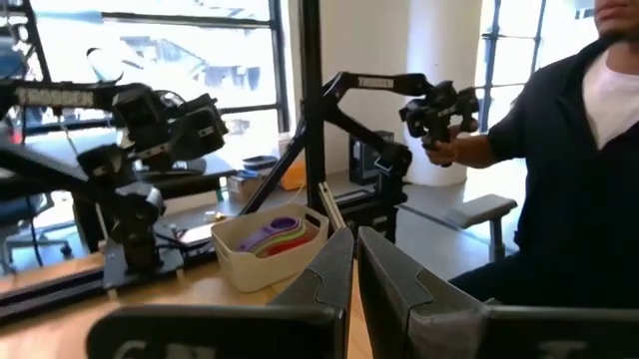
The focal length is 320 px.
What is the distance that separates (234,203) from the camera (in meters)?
3.32

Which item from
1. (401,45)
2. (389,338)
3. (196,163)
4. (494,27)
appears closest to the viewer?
(389,338)

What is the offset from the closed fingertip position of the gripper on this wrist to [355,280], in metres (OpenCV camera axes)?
(0.047, 0.148, 0.442)

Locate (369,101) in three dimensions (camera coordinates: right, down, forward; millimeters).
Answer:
(503, -866, 3435)

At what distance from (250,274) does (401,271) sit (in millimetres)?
490

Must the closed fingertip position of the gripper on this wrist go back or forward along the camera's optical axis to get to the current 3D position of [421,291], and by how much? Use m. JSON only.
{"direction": "back", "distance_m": 0.046}

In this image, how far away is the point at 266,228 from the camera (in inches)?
23.71

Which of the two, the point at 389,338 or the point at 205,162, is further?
the point at 205,162

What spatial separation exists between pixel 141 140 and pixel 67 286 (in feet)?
1.00

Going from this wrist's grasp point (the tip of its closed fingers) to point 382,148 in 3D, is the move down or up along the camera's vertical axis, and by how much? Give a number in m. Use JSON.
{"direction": "up", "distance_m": 0.109}

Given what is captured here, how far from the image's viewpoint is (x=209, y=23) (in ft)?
9.90

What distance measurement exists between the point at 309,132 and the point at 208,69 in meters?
2.87

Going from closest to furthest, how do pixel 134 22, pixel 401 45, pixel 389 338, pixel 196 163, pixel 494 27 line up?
1. pixel 389 338
2. pixel 196 163
3. pixel 134 22
4. pixel 401 45
5. pixel 494 27

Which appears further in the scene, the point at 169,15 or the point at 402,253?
the point at 169,15

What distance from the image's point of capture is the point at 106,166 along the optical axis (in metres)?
0.47

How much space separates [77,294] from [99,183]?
192 millimetres

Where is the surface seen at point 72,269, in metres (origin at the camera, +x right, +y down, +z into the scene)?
(-0.469, 0.163, 0.599)

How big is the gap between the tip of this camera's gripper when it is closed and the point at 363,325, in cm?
40.1

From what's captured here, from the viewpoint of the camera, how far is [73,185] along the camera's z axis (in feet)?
1.71

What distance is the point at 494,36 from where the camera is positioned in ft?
12.33

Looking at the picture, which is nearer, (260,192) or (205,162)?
(260,192)

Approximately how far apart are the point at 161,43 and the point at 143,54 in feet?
0.61

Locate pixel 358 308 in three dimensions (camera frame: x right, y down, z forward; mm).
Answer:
(56, 194, 497)

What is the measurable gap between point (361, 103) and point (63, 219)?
9.155ft

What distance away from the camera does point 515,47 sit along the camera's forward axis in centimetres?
394.6

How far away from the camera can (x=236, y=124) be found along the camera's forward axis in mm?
3363

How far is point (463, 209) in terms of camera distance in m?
0.92
